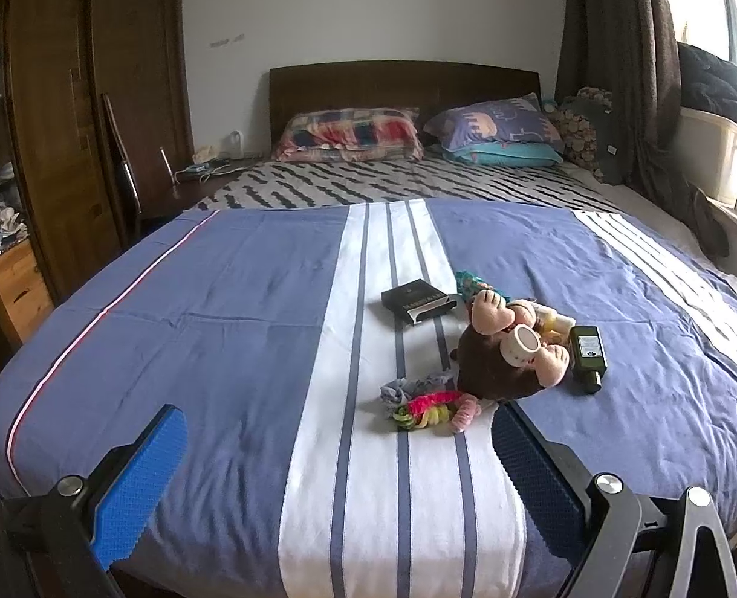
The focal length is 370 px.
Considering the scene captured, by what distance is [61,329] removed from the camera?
466 mm

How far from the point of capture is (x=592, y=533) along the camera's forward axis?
0.182 ft

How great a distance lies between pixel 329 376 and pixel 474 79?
1.849 metres

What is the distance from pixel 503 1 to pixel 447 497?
7.362ft

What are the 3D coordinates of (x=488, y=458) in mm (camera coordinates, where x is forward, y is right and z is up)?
(295, 107, -139)

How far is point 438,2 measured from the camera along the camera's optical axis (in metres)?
1.495

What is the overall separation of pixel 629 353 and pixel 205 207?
3.662ft

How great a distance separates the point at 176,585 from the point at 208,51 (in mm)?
2354

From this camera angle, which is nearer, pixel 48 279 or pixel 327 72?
pixel 48 279

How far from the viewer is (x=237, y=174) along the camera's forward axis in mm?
1570

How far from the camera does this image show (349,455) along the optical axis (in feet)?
1.027

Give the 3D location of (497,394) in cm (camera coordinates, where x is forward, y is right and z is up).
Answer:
(34.0, 12.7, -9.2)

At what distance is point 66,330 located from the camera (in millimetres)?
463

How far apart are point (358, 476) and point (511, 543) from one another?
144mm

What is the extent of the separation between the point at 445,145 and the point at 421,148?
10.7cm

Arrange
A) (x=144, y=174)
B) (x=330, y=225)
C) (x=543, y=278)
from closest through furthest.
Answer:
(x=543, y=278)
(x=330, y=225)
(x=144, y=174)

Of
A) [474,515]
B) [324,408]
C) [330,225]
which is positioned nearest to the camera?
[474,515]

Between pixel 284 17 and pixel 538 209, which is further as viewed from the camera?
pixel 284 17

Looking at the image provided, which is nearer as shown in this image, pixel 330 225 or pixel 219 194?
pixel 330 225

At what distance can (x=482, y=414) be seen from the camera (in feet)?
1.117

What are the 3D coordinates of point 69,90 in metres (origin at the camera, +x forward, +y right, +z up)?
(0.946, -1.176, 0.853)

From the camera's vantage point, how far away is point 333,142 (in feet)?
5.026

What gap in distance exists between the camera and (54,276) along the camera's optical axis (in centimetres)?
105.3
